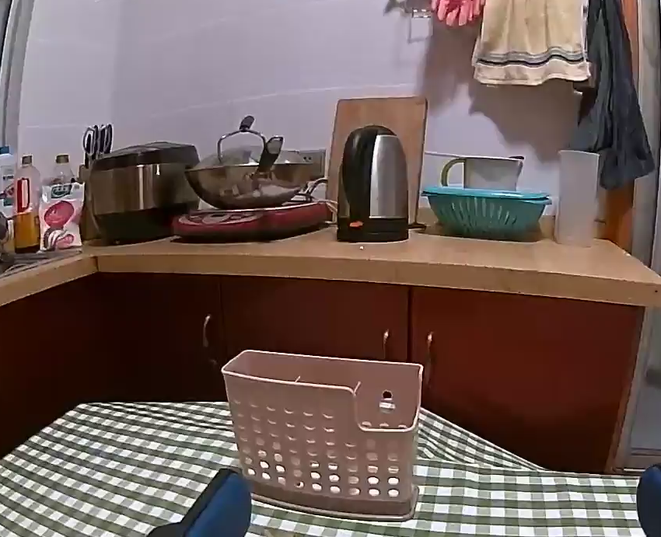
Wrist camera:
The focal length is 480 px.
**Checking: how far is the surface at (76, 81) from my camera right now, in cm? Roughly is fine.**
148

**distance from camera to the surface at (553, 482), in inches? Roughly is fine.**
17

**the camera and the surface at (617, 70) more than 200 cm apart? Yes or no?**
No

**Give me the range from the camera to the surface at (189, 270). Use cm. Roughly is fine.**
90

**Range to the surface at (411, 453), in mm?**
406

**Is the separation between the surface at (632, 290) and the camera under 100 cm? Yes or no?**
Yes

